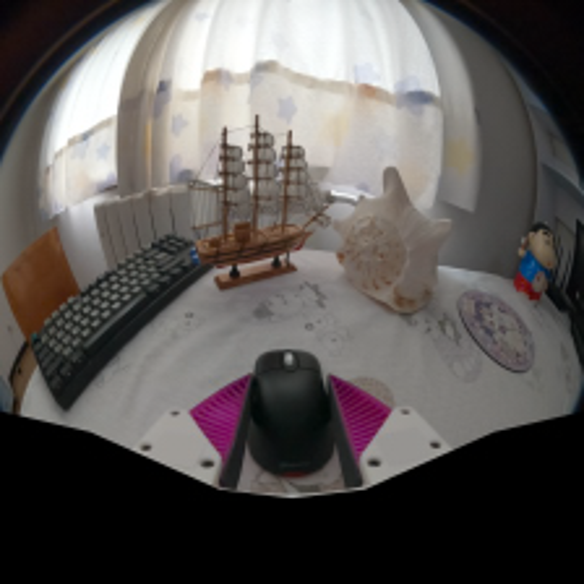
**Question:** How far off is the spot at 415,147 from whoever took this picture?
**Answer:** 397 millimeters

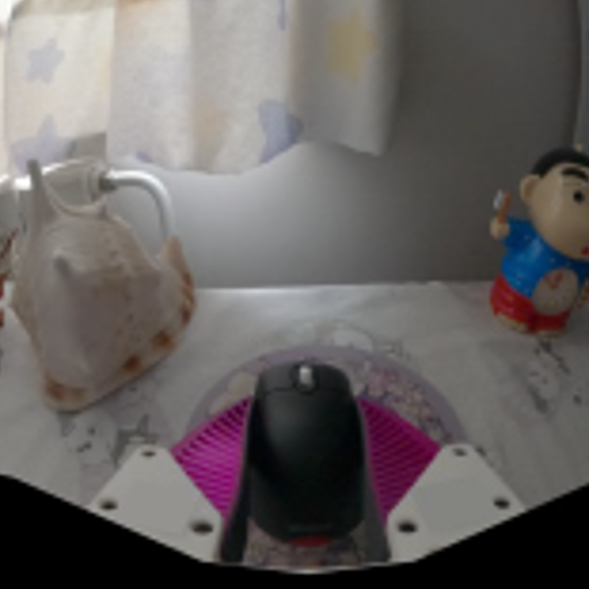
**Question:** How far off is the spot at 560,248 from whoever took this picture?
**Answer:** 259 millimeters

